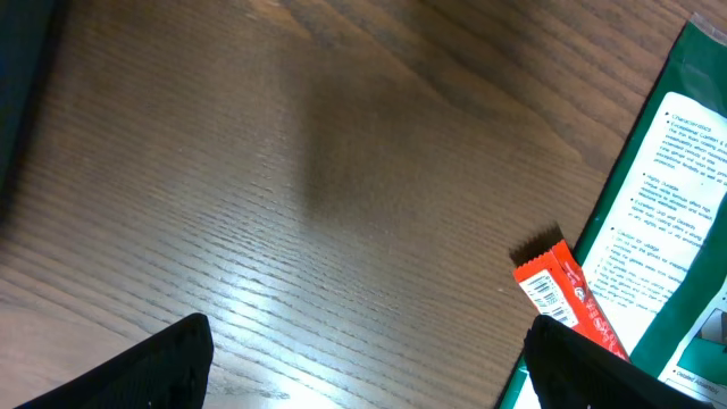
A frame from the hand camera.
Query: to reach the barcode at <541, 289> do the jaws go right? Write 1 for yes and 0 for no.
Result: 1
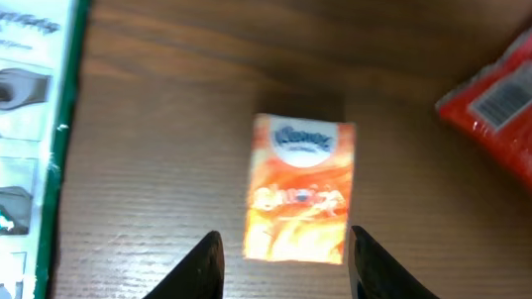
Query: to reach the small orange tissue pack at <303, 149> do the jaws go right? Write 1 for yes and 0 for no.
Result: 1
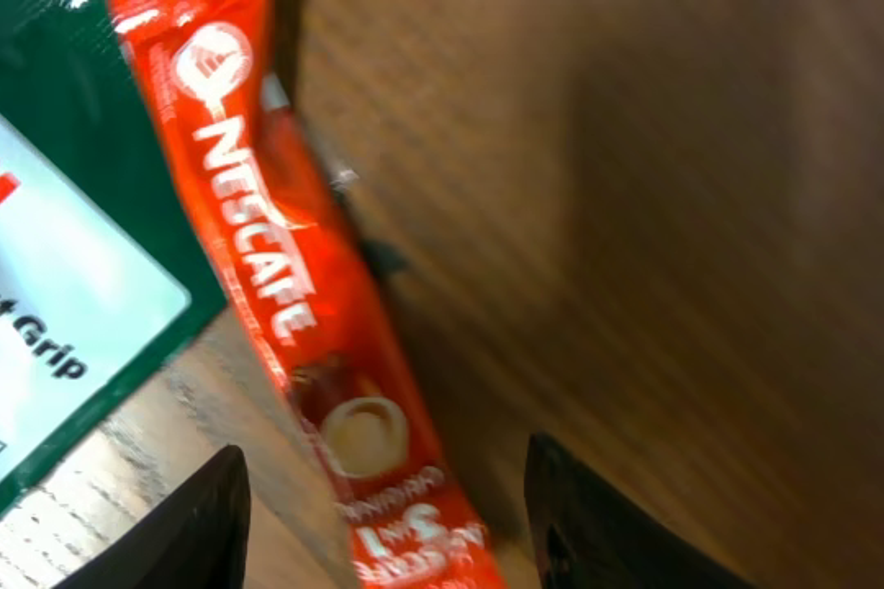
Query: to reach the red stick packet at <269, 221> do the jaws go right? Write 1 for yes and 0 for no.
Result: 0
